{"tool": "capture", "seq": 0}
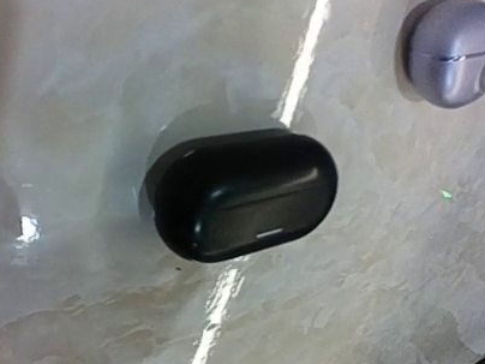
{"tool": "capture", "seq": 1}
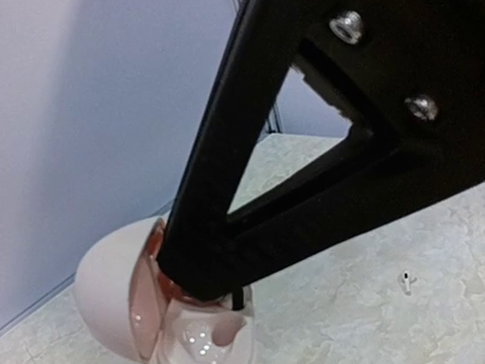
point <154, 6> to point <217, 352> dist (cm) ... 72.2
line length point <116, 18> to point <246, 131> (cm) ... 64.5
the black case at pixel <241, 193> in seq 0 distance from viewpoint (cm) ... 12.0
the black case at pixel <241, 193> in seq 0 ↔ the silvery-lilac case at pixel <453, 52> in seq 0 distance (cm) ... 10.5
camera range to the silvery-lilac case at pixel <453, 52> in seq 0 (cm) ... 14.5
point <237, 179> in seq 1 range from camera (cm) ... 8.0
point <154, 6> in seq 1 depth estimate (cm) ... 68.4
